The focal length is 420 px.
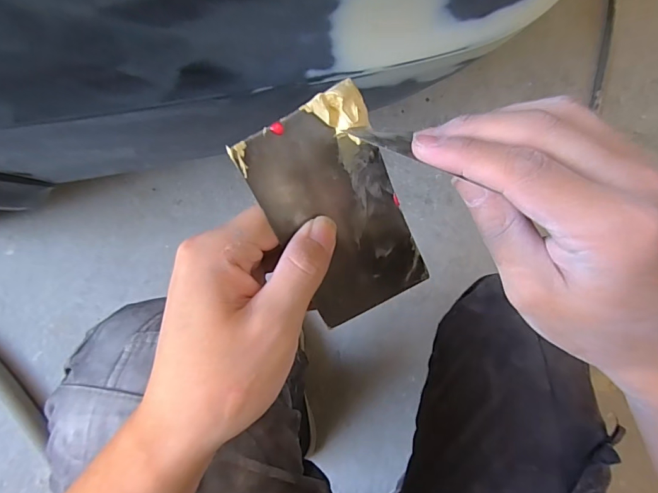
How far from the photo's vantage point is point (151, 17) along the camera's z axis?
24.6 centimetres

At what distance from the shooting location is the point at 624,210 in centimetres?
15.2

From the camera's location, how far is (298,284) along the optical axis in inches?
7.48

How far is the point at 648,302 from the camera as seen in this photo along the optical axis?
0.171 meters

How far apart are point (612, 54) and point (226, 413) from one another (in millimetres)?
929

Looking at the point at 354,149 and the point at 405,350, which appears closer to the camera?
the point at 354,149

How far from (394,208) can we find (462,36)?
13.6 centimetres

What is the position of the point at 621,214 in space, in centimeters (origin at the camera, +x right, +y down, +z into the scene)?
(10.5, -1.1, 15.2)

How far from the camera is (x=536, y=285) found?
0.183 metres

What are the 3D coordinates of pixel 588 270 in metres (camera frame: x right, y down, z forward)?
(0.101, 0.009, 0.164)

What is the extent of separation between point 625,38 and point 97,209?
3.380 feet

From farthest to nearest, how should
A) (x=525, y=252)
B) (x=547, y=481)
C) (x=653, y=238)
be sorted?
(x=547, y=481), (x=525, y=252), (x=653, y=238)

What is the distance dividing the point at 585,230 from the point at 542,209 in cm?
1.7

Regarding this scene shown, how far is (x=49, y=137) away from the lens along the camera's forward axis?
367mm

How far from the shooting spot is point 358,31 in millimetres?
270

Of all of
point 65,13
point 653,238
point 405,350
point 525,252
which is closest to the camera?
point 653,238

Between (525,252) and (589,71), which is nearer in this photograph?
(525,252)

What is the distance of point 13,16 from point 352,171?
0.206m

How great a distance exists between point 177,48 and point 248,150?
5.14 inches

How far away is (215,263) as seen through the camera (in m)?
0.185

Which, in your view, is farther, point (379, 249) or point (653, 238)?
point (379, 249)

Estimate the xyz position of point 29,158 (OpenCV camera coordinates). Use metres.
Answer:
(-0.301, -0.089, 0.430)

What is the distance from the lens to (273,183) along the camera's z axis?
19.9cm
